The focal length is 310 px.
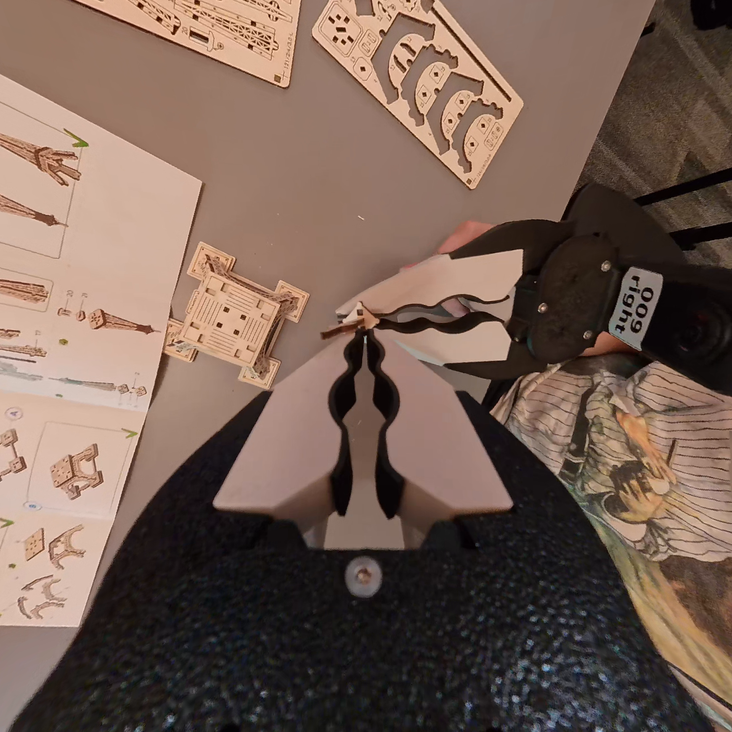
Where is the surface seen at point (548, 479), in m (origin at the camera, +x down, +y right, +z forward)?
(0.026, 0.041, 0.070)

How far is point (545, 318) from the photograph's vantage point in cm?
17.6

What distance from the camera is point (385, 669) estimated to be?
41mm

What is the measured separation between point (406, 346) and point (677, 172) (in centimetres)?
192.9

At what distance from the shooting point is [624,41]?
29.4 centimetres

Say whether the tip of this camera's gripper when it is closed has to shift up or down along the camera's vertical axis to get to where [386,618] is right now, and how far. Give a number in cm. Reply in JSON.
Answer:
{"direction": "down", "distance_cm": 5.2}

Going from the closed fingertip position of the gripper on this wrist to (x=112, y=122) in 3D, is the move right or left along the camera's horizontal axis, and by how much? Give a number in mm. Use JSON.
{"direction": "left", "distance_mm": 161}

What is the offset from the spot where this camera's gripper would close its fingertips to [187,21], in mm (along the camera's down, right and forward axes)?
(-205, -114, 43)

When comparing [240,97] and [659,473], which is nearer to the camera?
[240,97]

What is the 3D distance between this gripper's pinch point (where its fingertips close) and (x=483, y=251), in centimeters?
7.5

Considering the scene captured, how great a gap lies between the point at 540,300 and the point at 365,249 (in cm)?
14.2

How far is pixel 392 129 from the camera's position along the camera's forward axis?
24.5 cm

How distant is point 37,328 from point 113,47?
0.178 m

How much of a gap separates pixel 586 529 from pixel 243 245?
0.808 feet

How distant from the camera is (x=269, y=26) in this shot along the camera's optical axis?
20.9 centimetres

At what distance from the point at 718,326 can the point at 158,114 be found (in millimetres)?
321

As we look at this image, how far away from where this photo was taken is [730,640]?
0.690 feet

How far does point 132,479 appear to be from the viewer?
0.760 ft

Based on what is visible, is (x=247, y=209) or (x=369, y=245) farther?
(x=369, y=245)

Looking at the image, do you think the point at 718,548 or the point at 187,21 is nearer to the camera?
the point at 187,21

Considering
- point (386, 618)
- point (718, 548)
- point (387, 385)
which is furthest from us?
point (718, 548)

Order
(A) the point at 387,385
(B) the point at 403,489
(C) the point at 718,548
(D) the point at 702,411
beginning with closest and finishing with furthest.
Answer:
(B) the point at 403,489, (A) the point at 387,385, (C) the point at 718,548, (D) the point at 702,411

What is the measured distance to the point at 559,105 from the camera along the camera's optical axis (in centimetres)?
28.5

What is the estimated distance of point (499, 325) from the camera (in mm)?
174

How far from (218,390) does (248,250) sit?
110 millimetres

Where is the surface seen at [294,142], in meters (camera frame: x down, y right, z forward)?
(-0.165, -0.052, 0.227)

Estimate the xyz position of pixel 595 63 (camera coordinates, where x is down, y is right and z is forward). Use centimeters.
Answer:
(-28.4, 21.6, 28.9)
